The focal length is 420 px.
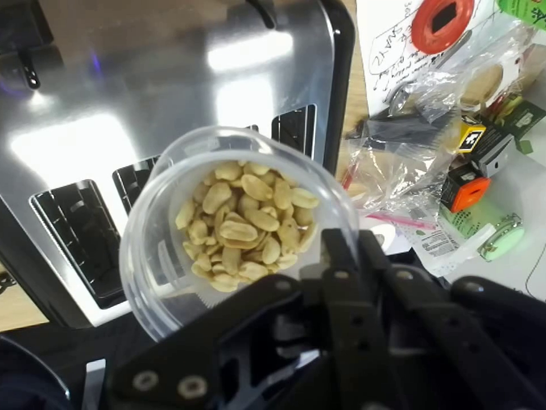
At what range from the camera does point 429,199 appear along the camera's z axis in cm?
81.9

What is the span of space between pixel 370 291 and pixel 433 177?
725 mm

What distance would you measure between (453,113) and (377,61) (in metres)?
0.223

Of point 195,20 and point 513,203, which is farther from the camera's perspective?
point 513,203

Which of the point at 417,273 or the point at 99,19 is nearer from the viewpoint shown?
the point at 417,273

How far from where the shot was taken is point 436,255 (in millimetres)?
799

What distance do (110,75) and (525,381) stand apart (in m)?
0.238

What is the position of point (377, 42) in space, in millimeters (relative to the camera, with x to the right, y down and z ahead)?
(140, -217, 558)

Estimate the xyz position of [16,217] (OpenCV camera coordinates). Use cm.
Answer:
(-16.0, 0.8, 26.2)

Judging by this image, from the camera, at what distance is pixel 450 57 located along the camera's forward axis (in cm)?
64.5

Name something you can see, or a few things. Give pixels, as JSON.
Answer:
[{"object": "bowl", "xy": [153, 227]}, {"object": "peanuts", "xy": [248, 222]}]

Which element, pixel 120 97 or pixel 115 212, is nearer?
pixel 120 97

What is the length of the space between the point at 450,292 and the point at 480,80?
72.4cm

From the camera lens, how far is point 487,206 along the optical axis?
87.7cm

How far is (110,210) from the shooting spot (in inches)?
11.66

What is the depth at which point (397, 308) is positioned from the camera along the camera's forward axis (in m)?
0.117

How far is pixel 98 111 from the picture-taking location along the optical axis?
0.245m

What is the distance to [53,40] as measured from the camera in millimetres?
224
